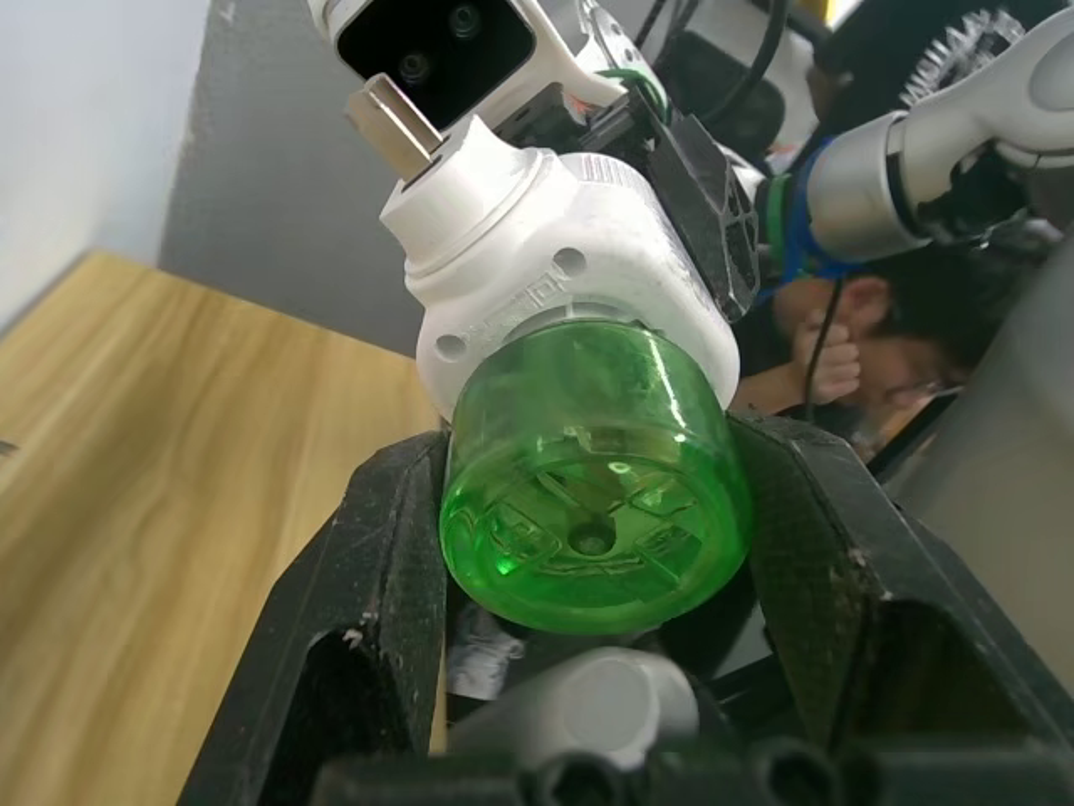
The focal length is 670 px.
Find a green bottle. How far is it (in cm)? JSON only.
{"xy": [588, 489], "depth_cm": 8.4}
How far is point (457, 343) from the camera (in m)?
0.12
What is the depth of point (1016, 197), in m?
0.25
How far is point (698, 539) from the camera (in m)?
0.09
